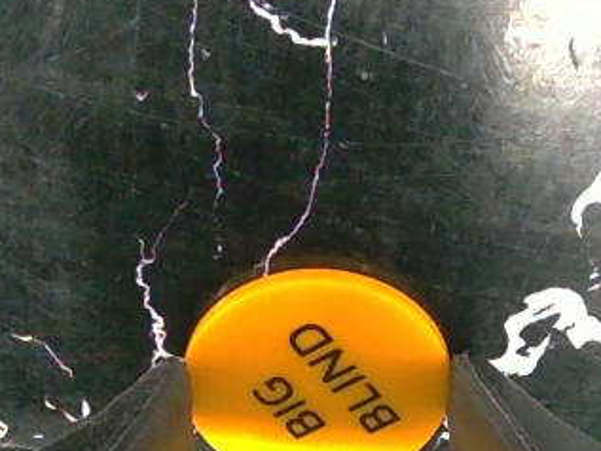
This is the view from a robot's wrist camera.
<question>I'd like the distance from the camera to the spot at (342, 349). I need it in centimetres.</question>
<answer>14.0 cm</answer>
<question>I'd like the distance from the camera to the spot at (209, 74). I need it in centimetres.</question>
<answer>12.3 cm</answer>
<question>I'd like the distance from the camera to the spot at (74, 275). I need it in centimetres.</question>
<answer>14.2 cm</answer>
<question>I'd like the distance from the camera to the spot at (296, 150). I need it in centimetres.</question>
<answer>12.8 cm</answer>
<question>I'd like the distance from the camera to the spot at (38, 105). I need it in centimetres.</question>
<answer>12.6 cm</answer>
